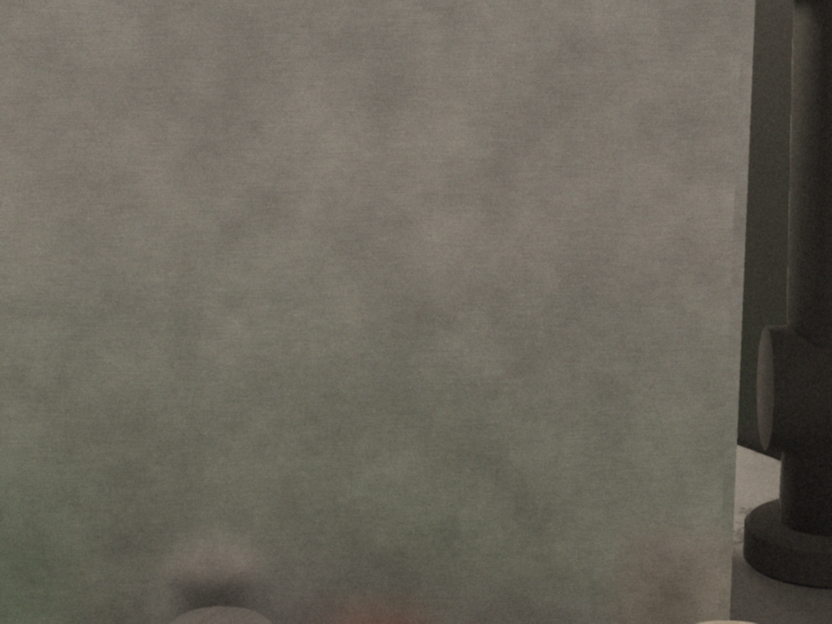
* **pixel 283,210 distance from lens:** 5 ft
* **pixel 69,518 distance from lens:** 5 ft
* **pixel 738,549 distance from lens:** 6 ft
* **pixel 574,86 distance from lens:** 5 ft
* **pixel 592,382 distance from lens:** 5 ft
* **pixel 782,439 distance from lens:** 6 ft
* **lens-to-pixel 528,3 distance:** 5 ft
